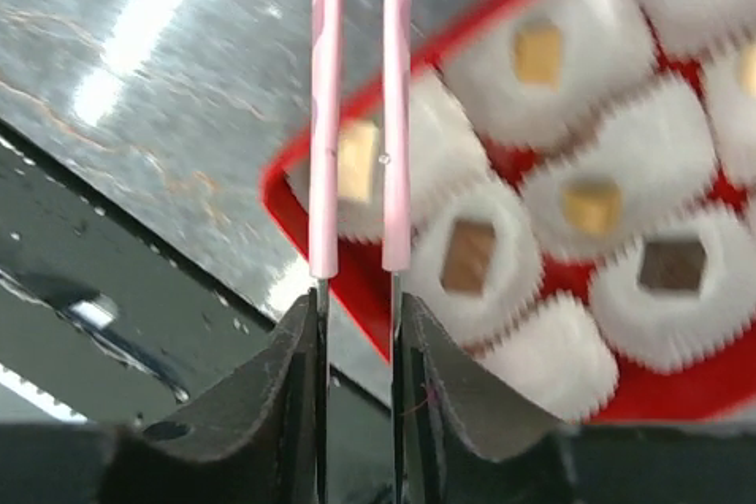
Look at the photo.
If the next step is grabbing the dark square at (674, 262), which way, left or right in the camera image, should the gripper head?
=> right
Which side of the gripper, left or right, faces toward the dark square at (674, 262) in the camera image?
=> right
